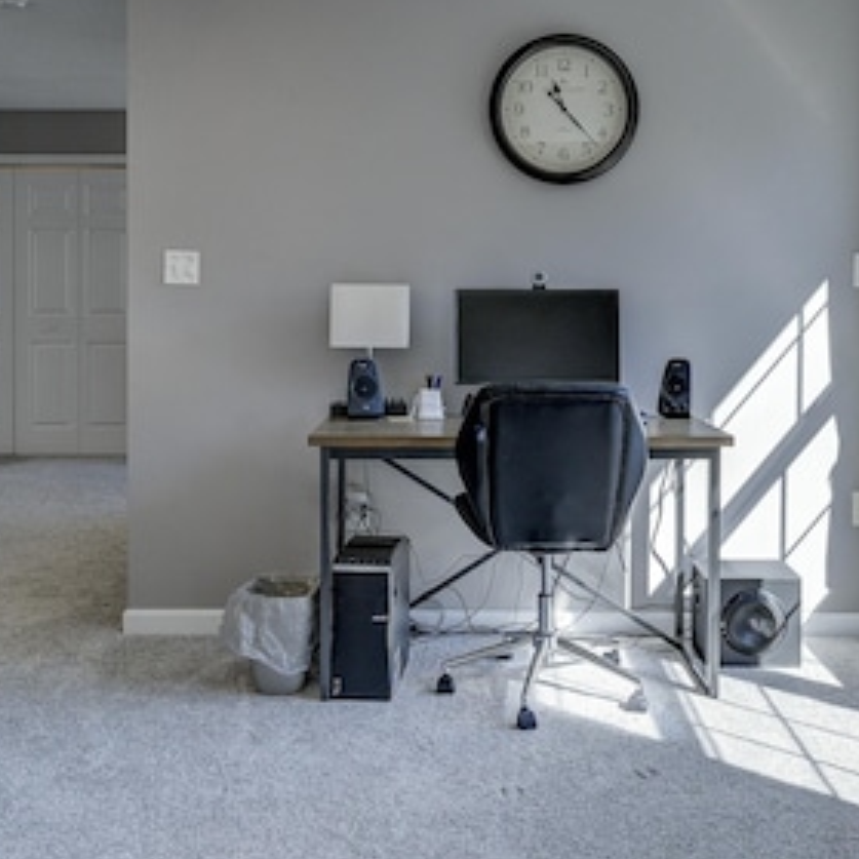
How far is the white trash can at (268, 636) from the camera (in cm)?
291.2
